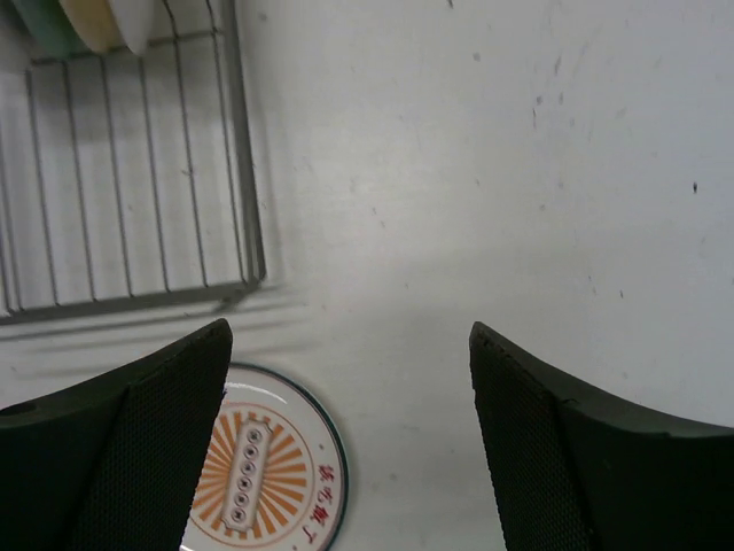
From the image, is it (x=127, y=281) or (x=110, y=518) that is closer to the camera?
(x=110, y=518)

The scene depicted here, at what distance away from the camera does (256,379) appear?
0.35 m

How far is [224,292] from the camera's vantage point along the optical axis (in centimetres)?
35.6

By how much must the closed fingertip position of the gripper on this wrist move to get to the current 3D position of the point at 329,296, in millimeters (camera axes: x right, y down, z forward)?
(-23, -5, 201)

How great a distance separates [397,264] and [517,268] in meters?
0.09

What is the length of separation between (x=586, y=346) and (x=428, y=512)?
6.87 inches

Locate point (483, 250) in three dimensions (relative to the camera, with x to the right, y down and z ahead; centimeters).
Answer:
(8.8, -2.4, 34.2)

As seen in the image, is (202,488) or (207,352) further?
(202,488)

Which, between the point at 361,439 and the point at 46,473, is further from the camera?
the point at 361,439

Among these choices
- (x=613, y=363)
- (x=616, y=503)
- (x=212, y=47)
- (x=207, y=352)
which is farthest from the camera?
(x=212, y=47)

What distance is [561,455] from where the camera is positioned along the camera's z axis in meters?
0.08

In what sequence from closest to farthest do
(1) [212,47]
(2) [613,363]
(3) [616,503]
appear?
(3) [616,503] → (2) [613,363] → (1) [212,47]

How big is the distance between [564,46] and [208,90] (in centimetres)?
28.1

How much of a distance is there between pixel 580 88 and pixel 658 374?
0.732 feet

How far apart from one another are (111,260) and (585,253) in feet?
1.23

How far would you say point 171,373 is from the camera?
0.345 ft

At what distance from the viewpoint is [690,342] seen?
1.084ft

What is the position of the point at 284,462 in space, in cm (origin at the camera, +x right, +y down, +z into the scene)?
(-6.4, 13.9, 34.6)

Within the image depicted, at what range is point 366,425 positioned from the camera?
1.137 feet

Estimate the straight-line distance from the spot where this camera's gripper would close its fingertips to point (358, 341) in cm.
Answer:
20.1

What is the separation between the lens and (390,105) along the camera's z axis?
0.35 metres

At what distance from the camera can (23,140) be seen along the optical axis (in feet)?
1.22

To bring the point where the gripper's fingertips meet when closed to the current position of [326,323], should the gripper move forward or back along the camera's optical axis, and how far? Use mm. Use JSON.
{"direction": "forward", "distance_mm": 201}

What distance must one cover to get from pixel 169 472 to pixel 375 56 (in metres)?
0.34

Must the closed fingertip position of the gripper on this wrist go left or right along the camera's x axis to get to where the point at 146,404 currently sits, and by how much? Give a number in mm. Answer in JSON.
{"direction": "left", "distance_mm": 40}

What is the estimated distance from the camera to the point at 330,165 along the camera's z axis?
13.85 inches

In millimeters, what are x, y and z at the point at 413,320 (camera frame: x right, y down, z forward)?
(35, 29, 345)
